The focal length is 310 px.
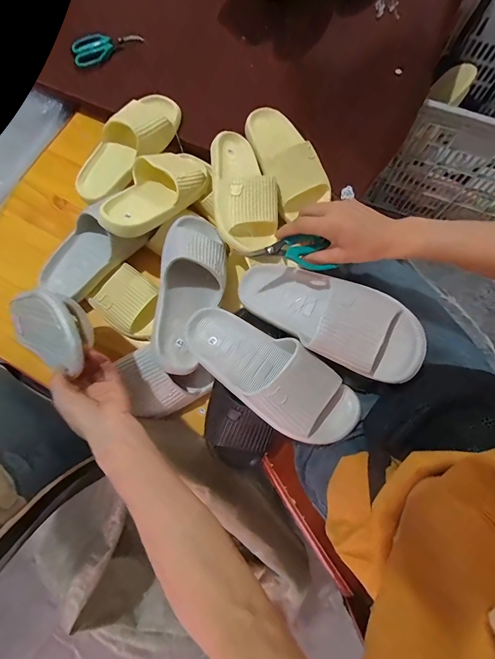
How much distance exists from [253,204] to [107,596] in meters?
0.827

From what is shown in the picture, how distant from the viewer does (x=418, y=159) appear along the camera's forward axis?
3.188 feet

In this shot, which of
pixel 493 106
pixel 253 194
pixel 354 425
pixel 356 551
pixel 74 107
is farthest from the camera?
pixel 493 106

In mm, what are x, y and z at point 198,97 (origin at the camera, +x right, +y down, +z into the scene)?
(-173, -816, 1103)

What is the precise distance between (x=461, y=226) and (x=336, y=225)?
0.437 ft

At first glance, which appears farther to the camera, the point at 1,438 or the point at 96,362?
the point at 96,362

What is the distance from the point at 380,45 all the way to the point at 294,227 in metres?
0.629

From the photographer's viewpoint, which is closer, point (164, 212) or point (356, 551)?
point (356, 551)

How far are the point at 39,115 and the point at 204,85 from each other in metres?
0.594

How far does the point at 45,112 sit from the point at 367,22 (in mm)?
743

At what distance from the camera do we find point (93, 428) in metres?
0.330

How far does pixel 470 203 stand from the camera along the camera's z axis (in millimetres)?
1047

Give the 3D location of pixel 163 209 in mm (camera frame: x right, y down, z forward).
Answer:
(-145, -207, 542)

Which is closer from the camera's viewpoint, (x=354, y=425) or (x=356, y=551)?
(x=356, y=551)

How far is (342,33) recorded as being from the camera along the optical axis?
0.713m

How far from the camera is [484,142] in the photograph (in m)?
0.836

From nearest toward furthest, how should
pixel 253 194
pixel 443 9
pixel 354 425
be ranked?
pixel 354 425 → pixel 253 194 → pixel 443 9

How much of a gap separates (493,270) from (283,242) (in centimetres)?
23.9

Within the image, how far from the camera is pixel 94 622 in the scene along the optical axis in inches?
24.07

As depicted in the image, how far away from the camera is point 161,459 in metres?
0.330

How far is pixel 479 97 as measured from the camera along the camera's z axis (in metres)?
1.160

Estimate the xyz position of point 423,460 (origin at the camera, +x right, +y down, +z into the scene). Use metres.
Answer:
(0.190, 0.142, 0.340)

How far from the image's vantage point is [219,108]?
1101mm
